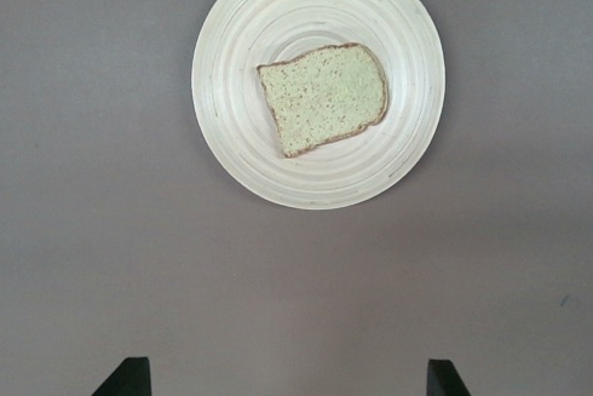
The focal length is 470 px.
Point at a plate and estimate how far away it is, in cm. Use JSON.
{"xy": [299, 1], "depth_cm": 56.0}
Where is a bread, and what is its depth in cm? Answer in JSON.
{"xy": [327, 95], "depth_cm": 57.5}
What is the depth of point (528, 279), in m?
0.646
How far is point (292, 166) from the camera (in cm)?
60.4
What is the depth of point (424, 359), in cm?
67.7
